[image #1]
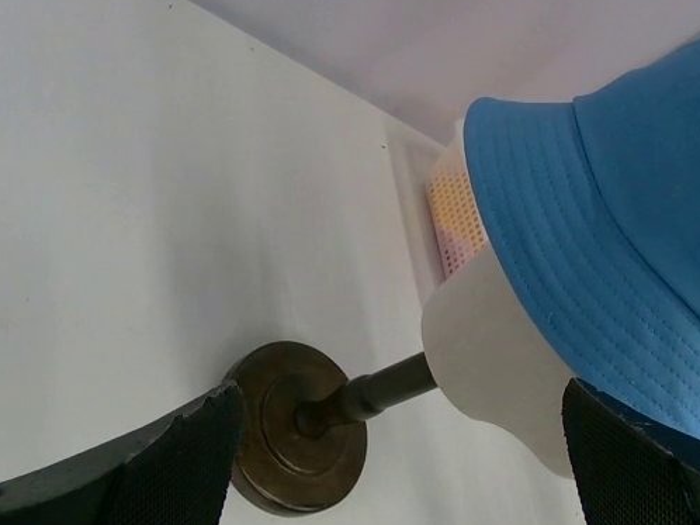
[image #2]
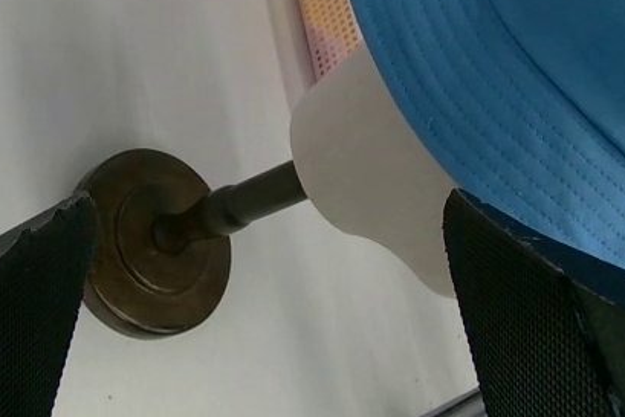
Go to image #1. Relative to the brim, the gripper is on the left.
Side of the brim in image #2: right.
